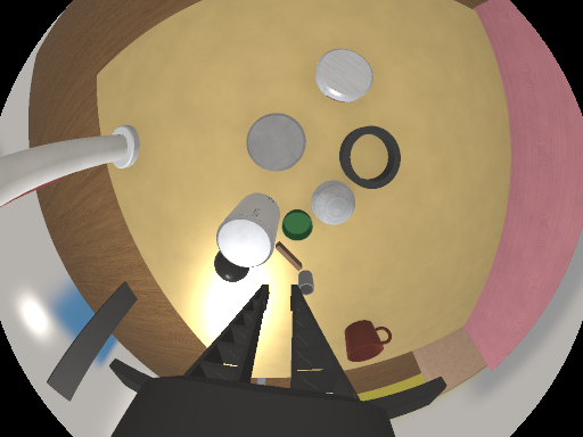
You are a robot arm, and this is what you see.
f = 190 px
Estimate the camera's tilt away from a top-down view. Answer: ~22 deg.
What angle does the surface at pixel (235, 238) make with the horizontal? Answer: ~0 deg.
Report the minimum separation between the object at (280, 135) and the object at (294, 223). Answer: ~0.069 meters.
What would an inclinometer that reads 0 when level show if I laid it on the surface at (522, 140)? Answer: ~90 deg.
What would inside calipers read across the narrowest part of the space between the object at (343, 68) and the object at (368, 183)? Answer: ~0.045 meters.
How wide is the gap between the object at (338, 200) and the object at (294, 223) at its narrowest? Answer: ~0.013 meters.
